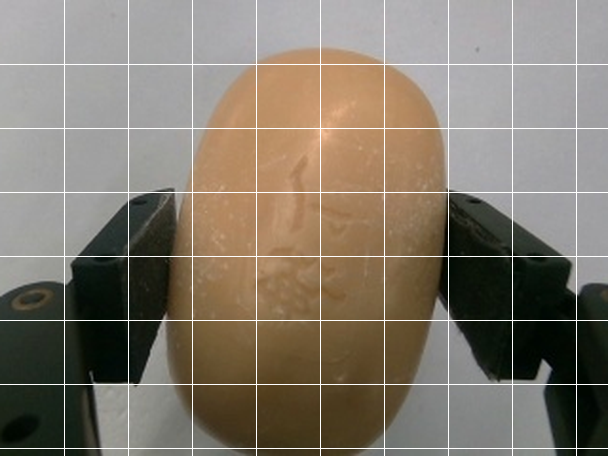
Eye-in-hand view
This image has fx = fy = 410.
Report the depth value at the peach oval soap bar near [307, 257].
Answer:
76 mm
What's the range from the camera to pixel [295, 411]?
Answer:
79 mm
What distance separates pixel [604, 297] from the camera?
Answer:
74 mm
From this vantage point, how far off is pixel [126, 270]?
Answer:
72 mm
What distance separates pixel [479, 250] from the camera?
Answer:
85 mm
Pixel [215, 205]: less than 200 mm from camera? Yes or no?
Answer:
Yes
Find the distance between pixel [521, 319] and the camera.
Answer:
77 mm
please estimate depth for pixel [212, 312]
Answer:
79 mm
